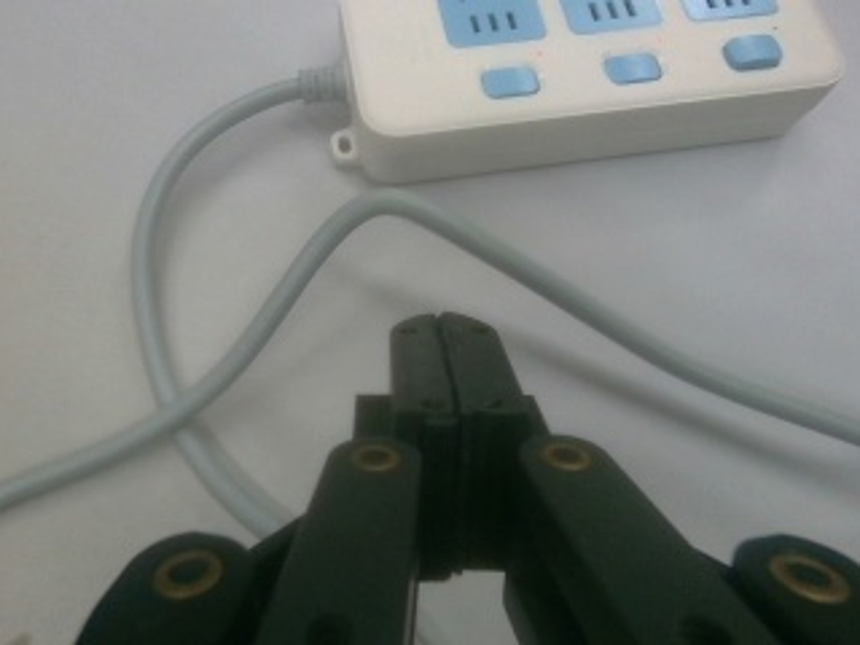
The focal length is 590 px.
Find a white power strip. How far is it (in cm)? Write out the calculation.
Pixel: (584, 92)
Edges: (348, 91), (826, 91)
Span in pixels = 826 - 348 = 478 px
Physical span ≈ 16.0 cm
Distance from the camera = focal length * physical span / span in pixels = 590 * 16.0 / 478 = 19.7 cm
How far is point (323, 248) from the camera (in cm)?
16.1
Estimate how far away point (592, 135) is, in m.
0.20
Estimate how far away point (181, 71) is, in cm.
22.3
